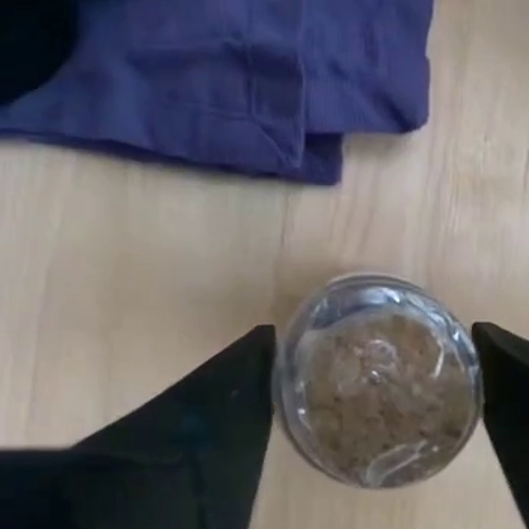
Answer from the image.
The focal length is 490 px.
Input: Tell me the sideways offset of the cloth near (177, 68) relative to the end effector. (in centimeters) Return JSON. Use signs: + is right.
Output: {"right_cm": -5.0}
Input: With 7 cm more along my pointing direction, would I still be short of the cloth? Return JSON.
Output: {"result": false}
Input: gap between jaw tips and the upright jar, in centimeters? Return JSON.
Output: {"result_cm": 1.9}
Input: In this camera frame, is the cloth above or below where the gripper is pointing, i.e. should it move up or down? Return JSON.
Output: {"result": "up"}
